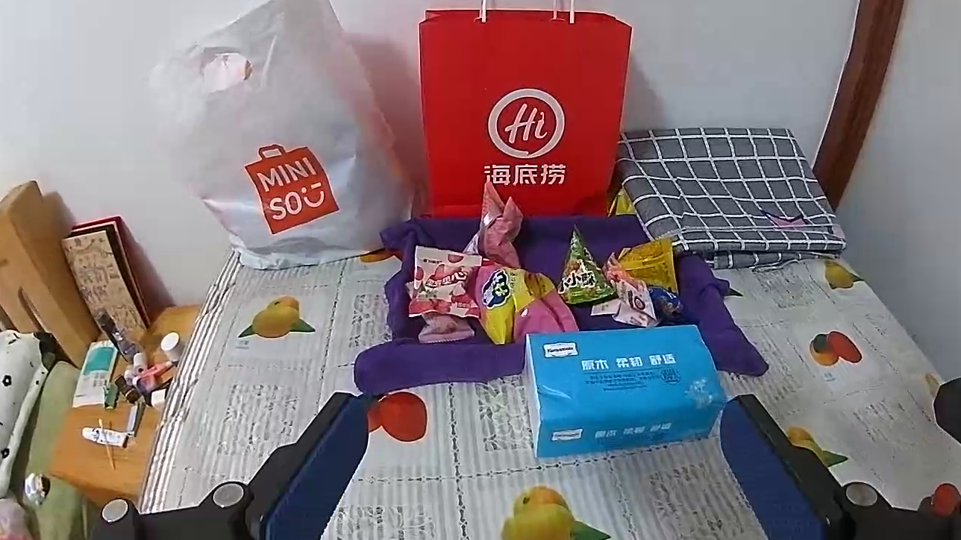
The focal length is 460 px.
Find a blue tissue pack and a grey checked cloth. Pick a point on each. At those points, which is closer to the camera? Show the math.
Blue tissue pack: at (616, 387), depth ≈ 33.7 cm
Grey checked cloth: at (736, 195), depth ≈ 60.5 cm
Depths: 33.7 < 60.5
Answer: blue tissue pack
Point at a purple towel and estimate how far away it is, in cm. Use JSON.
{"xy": [401, 364], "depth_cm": 37.8}
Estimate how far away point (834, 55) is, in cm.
60.0
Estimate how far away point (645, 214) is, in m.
0.55
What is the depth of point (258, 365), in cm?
38.3
